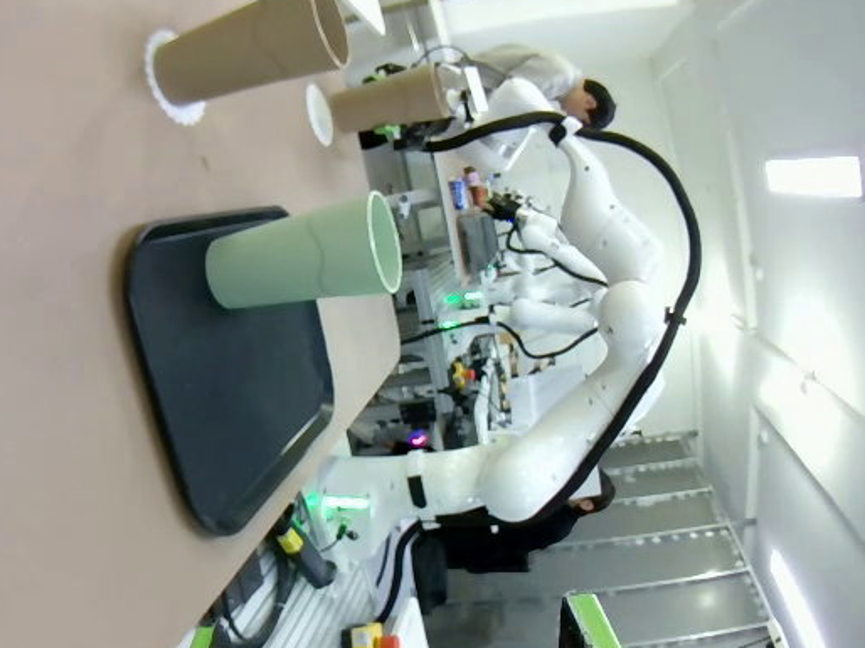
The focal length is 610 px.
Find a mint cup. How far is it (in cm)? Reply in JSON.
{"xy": [339, 249], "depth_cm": 47.5}
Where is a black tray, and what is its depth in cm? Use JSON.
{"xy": [238, 379], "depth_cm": 56.3}
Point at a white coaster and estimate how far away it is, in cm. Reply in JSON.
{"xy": [185, 113], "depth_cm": 51.4}
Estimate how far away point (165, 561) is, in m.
0.430
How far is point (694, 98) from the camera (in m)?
3.602
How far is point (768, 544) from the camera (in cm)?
334.7
